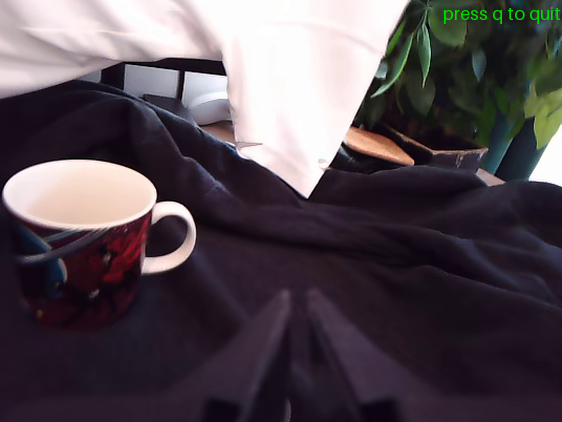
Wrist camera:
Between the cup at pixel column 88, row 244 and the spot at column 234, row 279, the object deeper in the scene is the spot at column 234, row 279.
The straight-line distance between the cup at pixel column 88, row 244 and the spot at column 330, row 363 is 178 millimetres.
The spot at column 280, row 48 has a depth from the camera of 456 millimetres.
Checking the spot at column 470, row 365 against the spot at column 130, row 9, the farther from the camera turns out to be the spot at column 130, row 9.
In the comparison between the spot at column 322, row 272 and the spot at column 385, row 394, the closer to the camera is the spot at column 385, row 394.
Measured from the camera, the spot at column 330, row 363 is 93 millimetres away.
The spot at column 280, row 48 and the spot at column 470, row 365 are 319 millimetres apart.
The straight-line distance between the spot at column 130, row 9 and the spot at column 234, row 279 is 239 millimetres.
